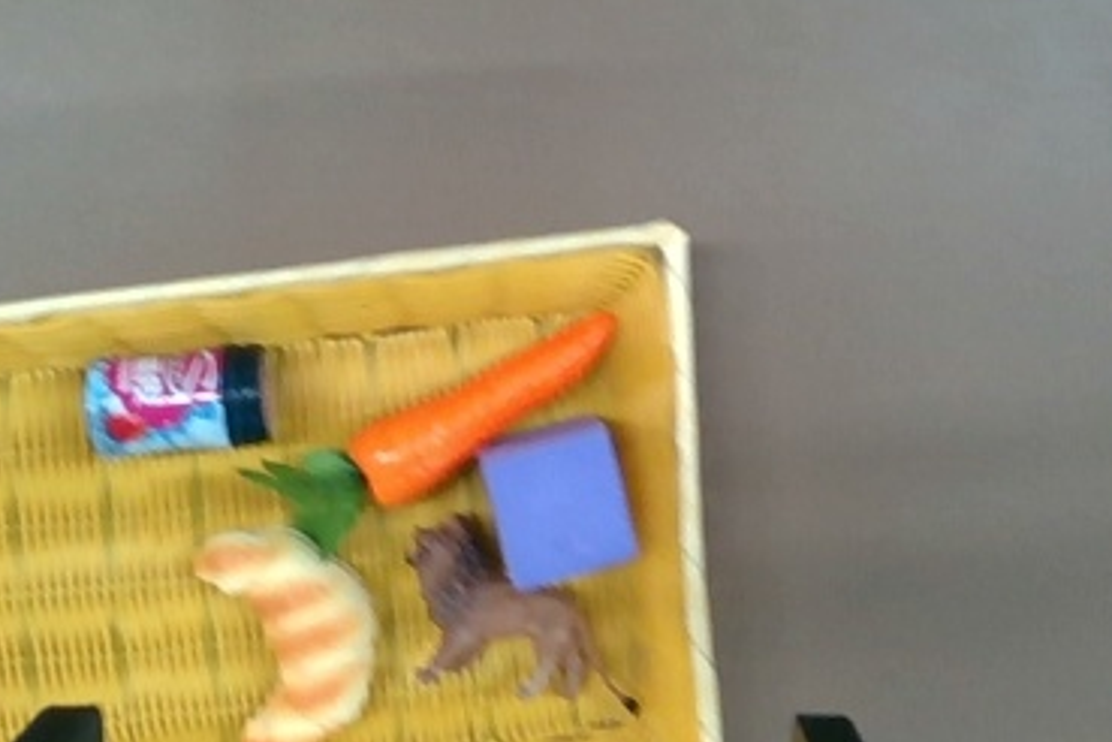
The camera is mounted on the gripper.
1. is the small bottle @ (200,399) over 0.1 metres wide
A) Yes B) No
B
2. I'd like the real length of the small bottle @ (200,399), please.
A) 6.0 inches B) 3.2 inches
B
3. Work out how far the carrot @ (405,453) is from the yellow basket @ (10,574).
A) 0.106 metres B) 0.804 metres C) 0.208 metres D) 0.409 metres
C
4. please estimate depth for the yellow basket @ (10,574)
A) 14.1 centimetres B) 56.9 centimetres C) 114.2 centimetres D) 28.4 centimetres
B
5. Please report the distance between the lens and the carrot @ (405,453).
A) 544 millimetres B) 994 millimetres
A
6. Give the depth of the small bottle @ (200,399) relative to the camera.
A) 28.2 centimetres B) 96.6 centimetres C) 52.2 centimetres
C
